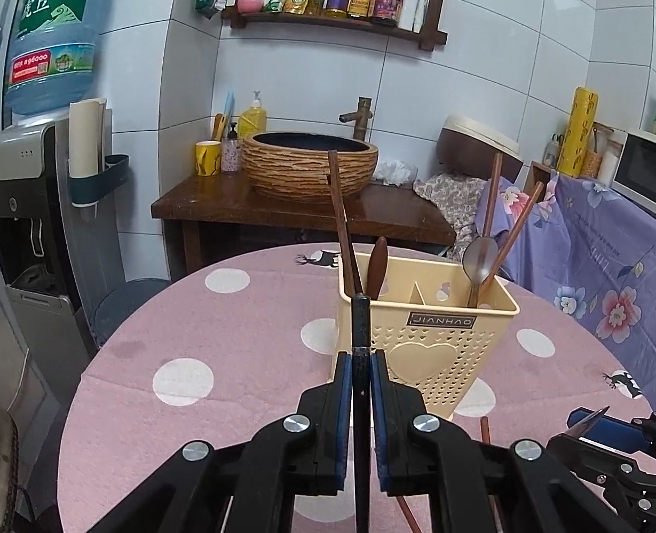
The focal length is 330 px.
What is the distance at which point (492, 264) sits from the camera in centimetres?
25.9

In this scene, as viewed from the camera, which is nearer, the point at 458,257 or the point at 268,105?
the point at 458,257

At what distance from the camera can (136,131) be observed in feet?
2.319

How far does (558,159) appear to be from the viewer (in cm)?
100.6

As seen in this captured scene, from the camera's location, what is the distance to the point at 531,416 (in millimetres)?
299

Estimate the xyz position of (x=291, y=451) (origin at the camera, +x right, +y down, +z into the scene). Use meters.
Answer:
(-0.010, 0.046, 0.072)

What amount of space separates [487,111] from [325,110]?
61.3cm

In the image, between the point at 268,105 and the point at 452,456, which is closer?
the point at 452,456

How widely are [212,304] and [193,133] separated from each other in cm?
75.1

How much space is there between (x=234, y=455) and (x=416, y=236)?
30.11 inches

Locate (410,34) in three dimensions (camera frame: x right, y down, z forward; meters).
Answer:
(0.249, -0.772, 0.860)

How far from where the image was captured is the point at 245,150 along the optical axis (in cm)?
80.9

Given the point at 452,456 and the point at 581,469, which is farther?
the point at 581,469

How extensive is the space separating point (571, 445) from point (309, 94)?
1170mm

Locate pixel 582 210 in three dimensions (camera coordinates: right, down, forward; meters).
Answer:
(0.825, -0.195, 0.825)

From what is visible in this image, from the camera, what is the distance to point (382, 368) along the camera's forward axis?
0.105m

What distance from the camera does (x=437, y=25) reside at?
0.863m

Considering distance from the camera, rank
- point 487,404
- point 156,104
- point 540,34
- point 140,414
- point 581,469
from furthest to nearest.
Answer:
point 540,34, point 156,104, point 487,404, point 140,414, point 581,469

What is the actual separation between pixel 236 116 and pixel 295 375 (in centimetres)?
101.8

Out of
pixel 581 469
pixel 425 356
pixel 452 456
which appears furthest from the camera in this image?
pixel 425 356

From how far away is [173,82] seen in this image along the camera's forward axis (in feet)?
2.351

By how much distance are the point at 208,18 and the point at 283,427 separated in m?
1.063

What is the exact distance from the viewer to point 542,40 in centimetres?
85.9
